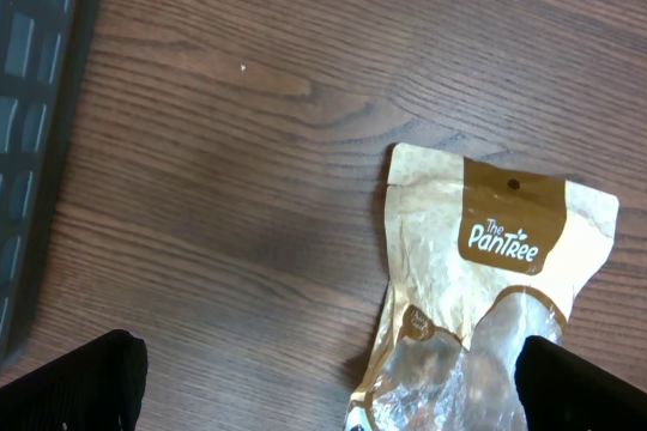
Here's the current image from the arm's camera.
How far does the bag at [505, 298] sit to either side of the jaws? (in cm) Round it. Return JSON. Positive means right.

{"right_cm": 11}

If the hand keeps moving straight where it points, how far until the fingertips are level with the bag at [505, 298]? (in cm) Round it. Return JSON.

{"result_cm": 12}

